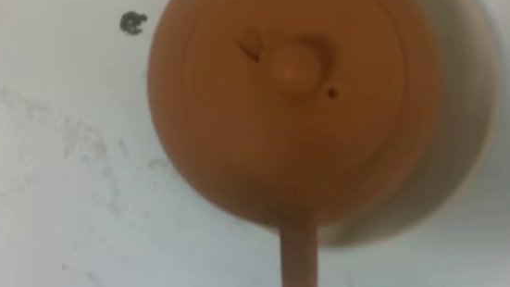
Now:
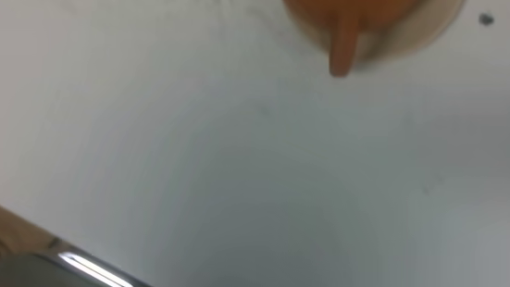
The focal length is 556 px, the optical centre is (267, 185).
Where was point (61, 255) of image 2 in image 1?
out of view
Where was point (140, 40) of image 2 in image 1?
out of view
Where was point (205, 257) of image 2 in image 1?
out of view
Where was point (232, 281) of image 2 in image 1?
out of view
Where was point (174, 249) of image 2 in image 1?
out of view
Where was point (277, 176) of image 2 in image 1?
out of view
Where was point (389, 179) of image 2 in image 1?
out of view
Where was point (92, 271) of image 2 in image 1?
out of view
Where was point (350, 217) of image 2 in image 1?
out of view
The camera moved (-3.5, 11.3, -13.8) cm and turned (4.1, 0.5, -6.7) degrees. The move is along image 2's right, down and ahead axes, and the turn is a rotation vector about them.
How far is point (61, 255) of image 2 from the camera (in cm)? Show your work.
In image 1: out of view, so can't triangulate
Depth ≈ 39.6 cm
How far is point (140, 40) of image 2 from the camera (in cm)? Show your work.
In image 1: out of view, so can't triangulate
Depth ≈ 36.8 cm
